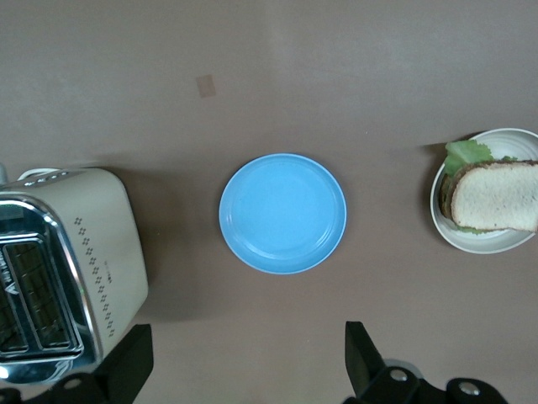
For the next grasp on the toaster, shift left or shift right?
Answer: left
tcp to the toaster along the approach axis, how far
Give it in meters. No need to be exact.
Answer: 0.20
